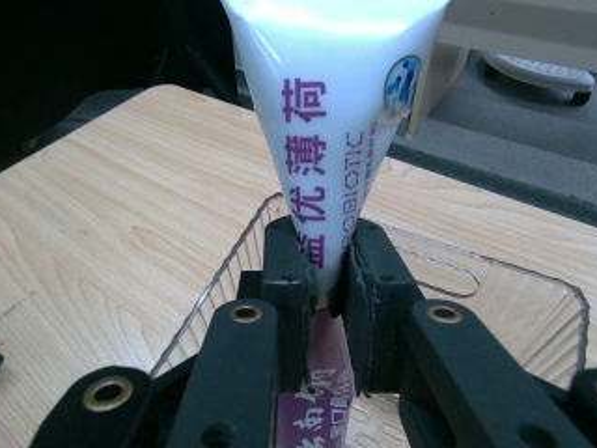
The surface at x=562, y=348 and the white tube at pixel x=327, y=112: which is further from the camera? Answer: the surface at x=562, y=348
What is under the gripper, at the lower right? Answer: A clear plastic basket
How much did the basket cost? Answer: I can't tell the basket's price from the photo.
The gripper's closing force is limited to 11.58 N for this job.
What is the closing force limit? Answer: The closing force limit is 11.58 N.
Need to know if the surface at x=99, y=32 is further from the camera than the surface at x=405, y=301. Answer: yep
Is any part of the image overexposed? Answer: Yes, the area at the top center is washed out by bright light.
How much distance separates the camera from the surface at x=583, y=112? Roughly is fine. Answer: about 1480 millimetres
